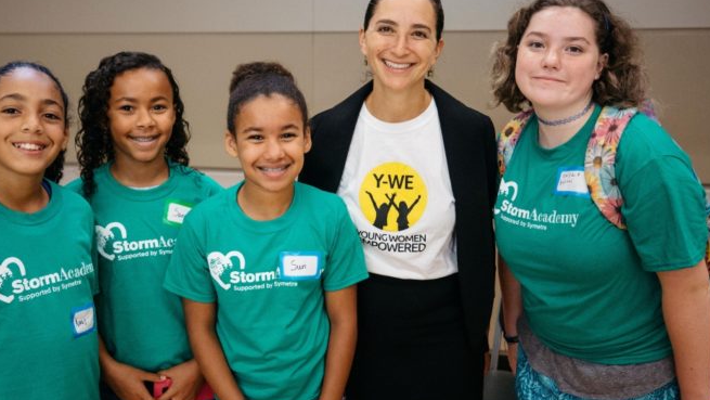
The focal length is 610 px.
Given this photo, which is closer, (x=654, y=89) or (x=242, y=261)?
(x=242, y=261)

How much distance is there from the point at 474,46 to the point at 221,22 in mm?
1454

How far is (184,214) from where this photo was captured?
1673mm

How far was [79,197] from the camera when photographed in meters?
1.54

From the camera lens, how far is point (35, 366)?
4.51ft

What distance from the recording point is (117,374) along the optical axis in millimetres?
1578

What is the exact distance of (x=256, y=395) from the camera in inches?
60.6

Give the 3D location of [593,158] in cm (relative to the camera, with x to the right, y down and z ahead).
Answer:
(55, -9, 144)

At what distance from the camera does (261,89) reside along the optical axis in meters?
1.56

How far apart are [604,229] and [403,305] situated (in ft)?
1.83

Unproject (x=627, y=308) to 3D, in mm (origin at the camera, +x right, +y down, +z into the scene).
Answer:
(645, 259, 1480)

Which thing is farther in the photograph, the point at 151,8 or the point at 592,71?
the point at 151,8

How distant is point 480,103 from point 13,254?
269 centimetres

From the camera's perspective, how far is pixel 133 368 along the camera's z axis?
5.29 ft

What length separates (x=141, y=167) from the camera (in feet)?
5.49

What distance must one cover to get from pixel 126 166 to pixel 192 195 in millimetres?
201

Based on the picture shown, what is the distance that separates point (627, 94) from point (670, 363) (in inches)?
26.0

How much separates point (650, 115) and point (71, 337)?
1.53 meters

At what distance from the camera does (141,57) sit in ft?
5.49

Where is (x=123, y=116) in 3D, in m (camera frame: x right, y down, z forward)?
(-0.63, -0.23, 1.63)

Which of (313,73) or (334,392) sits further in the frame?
(313,73)
